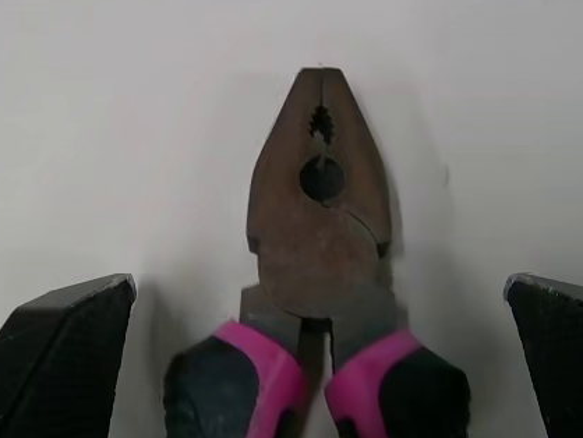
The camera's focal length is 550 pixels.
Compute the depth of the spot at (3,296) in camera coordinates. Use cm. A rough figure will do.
Estimated at 10 centimeters.
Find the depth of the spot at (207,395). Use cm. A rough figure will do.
Depth: 8 centimeters.
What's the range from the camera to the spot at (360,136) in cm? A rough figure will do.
Roughly 11 centimeters.
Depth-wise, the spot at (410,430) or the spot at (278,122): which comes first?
The spot at (410,430) is in front.
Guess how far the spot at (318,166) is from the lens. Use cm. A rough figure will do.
Approximately 10 centimeters.
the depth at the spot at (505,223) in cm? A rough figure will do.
Its depth is about 11 centimeters.
